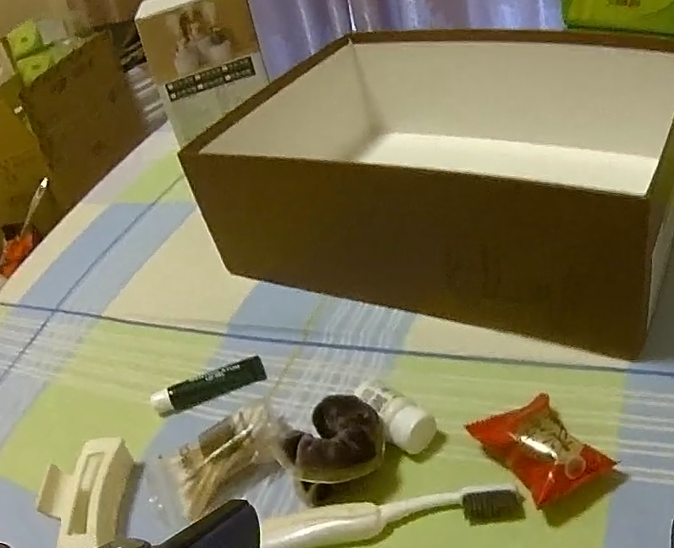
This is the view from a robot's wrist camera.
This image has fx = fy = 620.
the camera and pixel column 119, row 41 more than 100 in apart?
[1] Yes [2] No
2
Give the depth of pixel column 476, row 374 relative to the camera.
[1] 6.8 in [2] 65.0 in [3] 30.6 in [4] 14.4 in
4
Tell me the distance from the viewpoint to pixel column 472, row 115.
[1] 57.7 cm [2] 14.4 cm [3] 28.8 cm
1
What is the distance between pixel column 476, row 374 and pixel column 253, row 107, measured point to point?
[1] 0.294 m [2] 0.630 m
1
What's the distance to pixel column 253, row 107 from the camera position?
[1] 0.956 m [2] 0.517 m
2
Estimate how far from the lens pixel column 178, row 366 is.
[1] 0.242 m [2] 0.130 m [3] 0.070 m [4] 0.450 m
4
